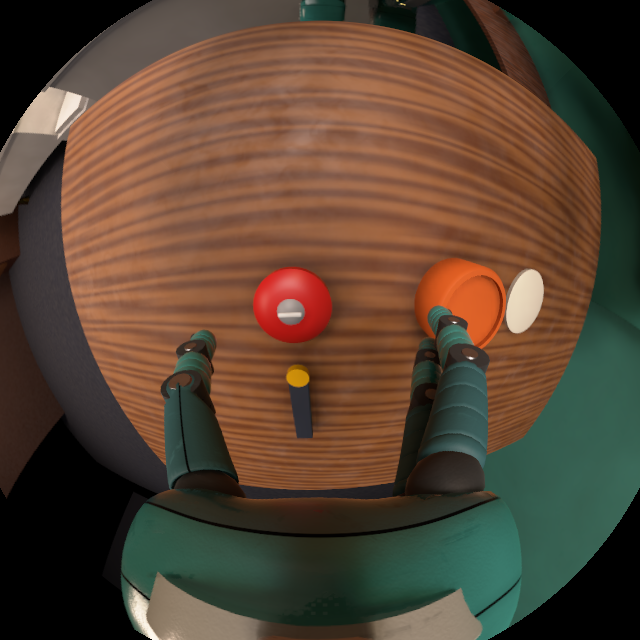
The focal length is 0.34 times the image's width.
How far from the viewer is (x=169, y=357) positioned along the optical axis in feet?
0.909

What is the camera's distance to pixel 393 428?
34.5cm

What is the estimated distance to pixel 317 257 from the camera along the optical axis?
226 millimetres

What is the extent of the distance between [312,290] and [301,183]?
0.114 metres

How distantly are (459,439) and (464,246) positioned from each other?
0.864ft

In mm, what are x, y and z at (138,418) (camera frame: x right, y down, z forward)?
(-429, 233, 350)

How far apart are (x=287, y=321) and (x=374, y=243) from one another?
124mm

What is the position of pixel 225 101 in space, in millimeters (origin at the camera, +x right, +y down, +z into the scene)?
(-109, -253, 142)

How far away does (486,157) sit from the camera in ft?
0.547

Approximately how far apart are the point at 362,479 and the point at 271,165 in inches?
24.79

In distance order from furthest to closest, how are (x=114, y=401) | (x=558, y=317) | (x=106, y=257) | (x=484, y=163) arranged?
(x=114, y=401), (x=558, y=317), (x=106, y=257), (x=484, y=163)

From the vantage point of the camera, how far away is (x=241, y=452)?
1.228 ft

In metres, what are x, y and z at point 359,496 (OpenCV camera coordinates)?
(0.501, 2.238, 2.094)

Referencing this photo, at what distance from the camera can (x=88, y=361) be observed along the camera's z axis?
1234mm

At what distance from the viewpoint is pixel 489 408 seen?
349 mm

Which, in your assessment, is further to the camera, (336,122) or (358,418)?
(358,418)

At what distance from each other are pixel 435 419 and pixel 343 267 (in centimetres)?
20.1

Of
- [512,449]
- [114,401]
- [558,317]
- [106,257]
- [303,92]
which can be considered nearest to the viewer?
[303,92]

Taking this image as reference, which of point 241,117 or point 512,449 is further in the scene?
point 512,449

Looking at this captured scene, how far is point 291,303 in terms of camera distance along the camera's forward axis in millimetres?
210

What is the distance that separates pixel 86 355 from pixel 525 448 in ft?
10.724

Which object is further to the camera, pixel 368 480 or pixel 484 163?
pixel 368 480

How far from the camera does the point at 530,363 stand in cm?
30.6
